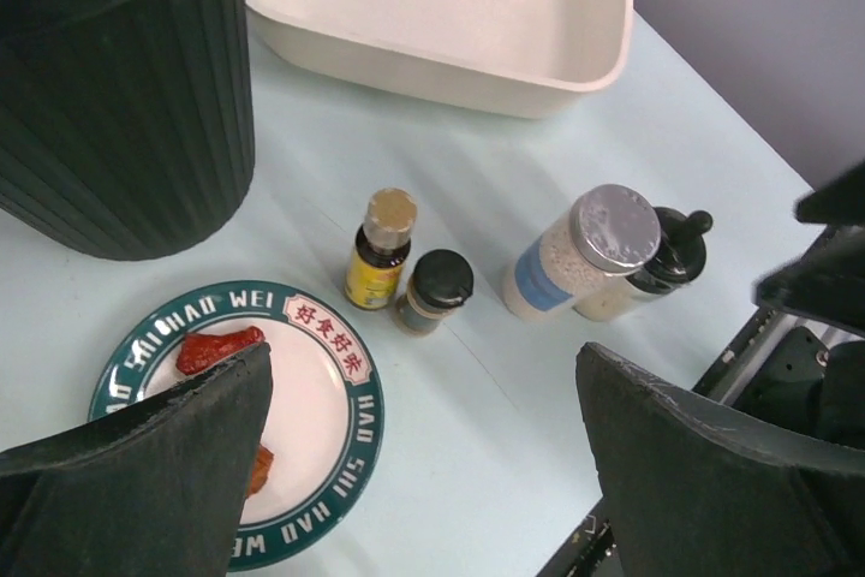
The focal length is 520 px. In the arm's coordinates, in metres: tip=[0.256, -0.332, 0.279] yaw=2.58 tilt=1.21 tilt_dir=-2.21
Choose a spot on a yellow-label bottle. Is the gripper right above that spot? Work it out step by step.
Yellow-label bottle: at (379, 259)
Going straight down, the gripper lands at: (360, 423)
Offset right in the image ~ 0.001 m
Offset up in the image ~ 0.094 m
Image right, in the arm's axes = (cos(yaw), sin(yaw)) = (cos(2.58), sin(2.58)) = (-0.846, 0.533)
Image up, in the arm's axes = (-sin(yaw), cos(yaw)) = (-0.533, -0.846)
Move = offset right * image right + offset up * image up = 0.001 * (-0.846, 0.533) + 0.094 * (-0.533, -0.846) = (-0.051, -0.079) m
Goal = tip + move = (0.256, -0.332) + (-0.051, -0.079) = (0.205, -0.411) m
Length of the move = sqrt((-0.051)**2 + (-0.079)**2) = 0.094 m
Lined up (within 0.02 m)? 0.094 >= 0.02, so no
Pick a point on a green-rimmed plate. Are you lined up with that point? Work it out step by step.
Green-rimmed plate: at (363, 423)
Going straight down, the gripper lands at: (360, 423)
Offset right in the image ~ 0.002 m
Offset up in the image ~ 0.000 m
Image right, in the arm's axes = (cos(yaw), sin(yaw)) = (cos(2.58), sin(2.58)) = (-0.846, 0.533)
Image up, in the arm's axes = (-sin(yaw), cos(yaw)) = (-0.533, -0.846)
Move = offset right * image right + offset up * image up = 0.002 * (-0.846, 0.533) + 0.000 * (-0.533, -0.846) = (-0.002, 0.001) m
Goal = tip + move = (0.256, -0.332) + (-0.002, 0.001) = (0.254, -0.331) m
Length of the move = sqrt((-0.002)**2 + 0.001**2) = 0.002 m
Lined up (within 0.02 m)? 0.002 < 0.02, so yes
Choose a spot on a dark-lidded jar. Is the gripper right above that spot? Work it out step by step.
Dark-lidded jar: at (435, 289)
Going straight down, the gripper lands at: (360, 423)
Offset right in the image ~ 0.038 m
Offset up in the image ~ 0.078 m
Image right, in the arm's axes = (cos(yaw), sin(yaw)) = (cos(2.58), sin(2.58)) = (-0.846, 0.533)
Image up, in the arm's axes = (-sin(yaw), cos(yaw)) = (-0.533, -0.846)
Move = offset right * image right + offset up * image up = 0.038 * (-0.846, 0.533) + 0.078 * (-0.533, -0.846) = (-0.074, -0.046) m
Goal = tip + move = (0.256, -0.332) + (-0.074, -0.046) = (0.182, -0.378) m
Length of the move = sqrt((-0.074)**2 + (-0.046)**2) = 0.087 m
Lined up (within 0.02 m)? 0.087 >= 0.02, so no
